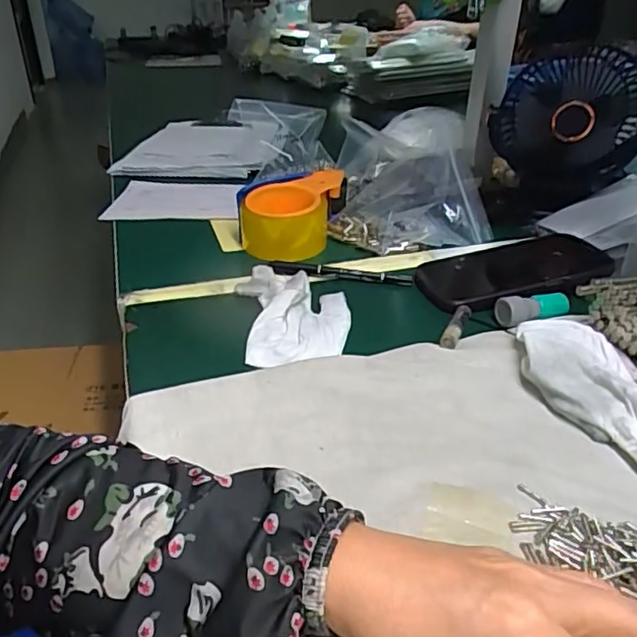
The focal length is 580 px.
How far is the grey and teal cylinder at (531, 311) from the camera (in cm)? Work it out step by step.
Endpoints: (494, 316), (568, 298)
True size ≈ 6.5 cm
Size in pixels = √((568 − 494)² + (316 − 298)²) = 76 px
Depth = focal length × true size / size in pixels = 580 × 6.5 / 76 = 49.6 cm
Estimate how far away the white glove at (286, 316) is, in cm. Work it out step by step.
Endpoints: (238, 294), (344, 294)
True size ≈ 9.2 cm
Size in pixels = 344 − 238 = 106 px
Depth = focal length × true size / size in pixels = 580 × 9.2 / 106 = 50.3 cm
